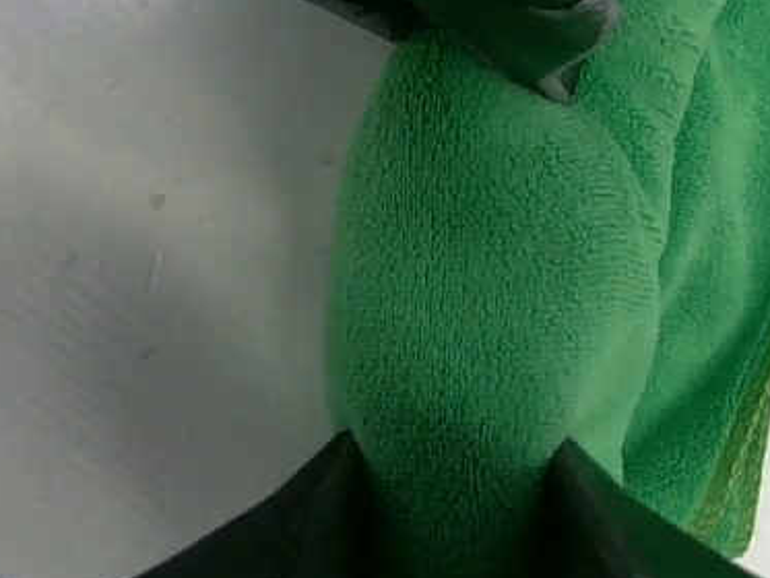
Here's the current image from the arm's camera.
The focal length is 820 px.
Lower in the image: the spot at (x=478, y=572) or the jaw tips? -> The spot at (x=478, y=572) is lower in the image.
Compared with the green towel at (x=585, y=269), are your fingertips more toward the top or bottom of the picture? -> The fingertips are closer to the bottom edge than the green towel at (x=585, y=269).
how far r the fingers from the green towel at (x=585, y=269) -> The fingertips are 4.4 centimetres from the green towel.
